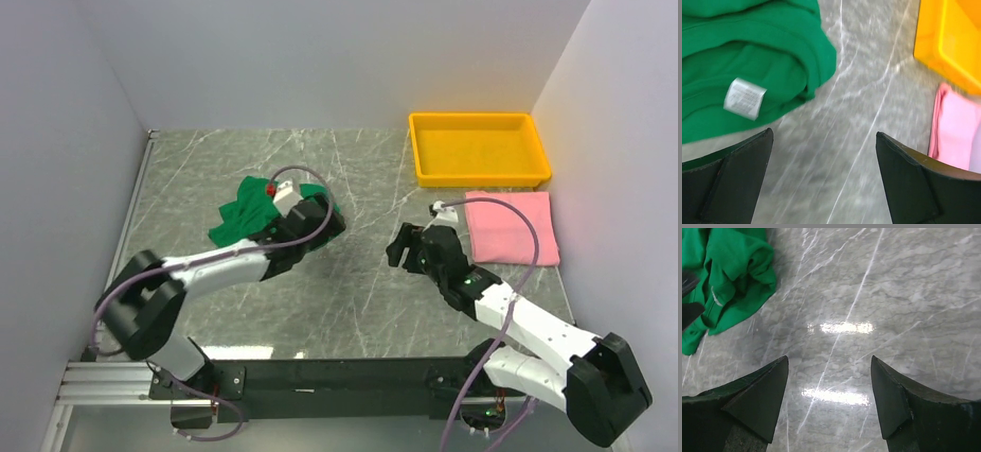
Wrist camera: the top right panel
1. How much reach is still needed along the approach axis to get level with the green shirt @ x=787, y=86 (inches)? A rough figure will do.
2 in
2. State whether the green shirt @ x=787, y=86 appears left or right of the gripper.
left
